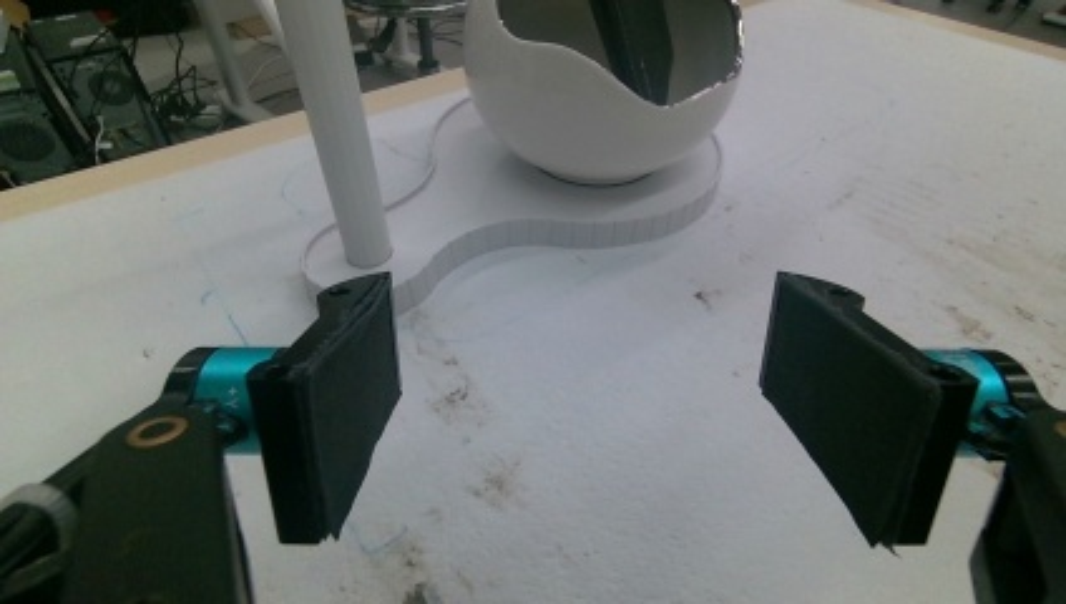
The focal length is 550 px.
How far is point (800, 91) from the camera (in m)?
0.410
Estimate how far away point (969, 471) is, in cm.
18.7
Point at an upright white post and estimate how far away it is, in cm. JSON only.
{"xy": [333, 124], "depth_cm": 19.4}
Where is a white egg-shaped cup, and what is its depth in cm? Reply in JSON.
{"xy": [604, 86], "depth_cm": 21.8}
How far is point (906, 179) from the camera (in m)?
0.325
